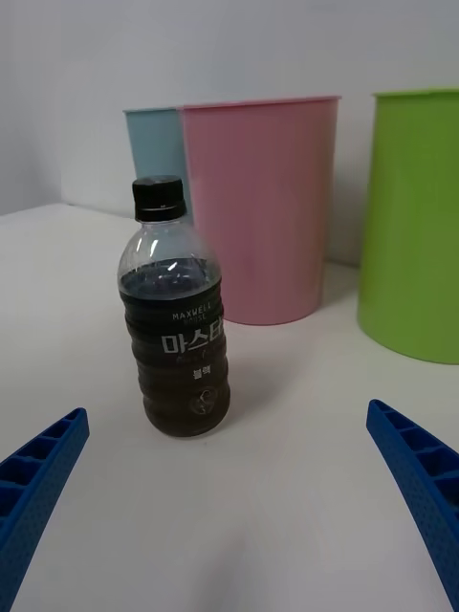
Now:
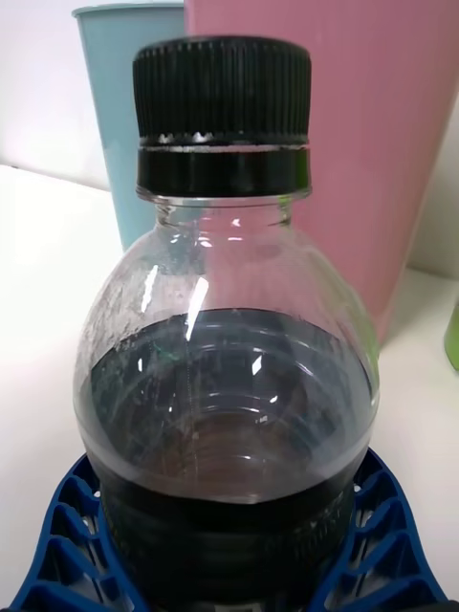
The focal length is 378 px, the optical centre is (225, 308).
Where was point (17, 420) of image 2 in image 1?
[86, 346]
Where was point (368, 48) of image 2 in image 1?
[263, 142]
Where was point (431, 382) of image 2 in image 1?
[338, 329]
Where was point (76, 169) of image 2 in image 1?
[119, 205]
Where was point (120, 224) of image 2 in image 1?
hidden
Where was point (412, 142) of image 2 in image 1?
[299, 183]
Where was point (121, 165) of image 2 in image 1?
hidden
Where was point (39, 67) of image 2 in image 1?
[94, 132]
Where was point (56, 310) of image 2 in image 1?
[106, 294]
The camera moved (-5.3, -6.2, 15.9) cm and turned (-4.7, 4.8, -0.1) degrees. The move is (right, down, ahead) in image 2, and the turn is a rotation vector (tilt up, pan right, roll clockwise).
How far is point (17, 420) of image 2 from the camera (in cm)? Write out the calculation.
Same point in image 1: (86, 346)
Lens distortion: small
Without the rotation = (86, 346) rotated by (4.7, -4.8, 0.1) degrees = (50, 315)
Disparity in y = 315 - 420 = -105 px
Pixels from centre = 315 - 308 = 7 px
Depth = (focal length · move down - pixels from centre · move ahead) / disparity = (378 · (-6.2) - 7 · 15.9) / (-105) = (-2343.6 - 111.3) / (-105) = -2454.9 / (-105) = 23.4 cm
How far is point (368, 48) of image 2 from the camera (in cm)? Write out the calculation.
Same point in image 1: (263, 142)
Lens distortion: too large to triangulate
Depth ≈ 15.5 cm
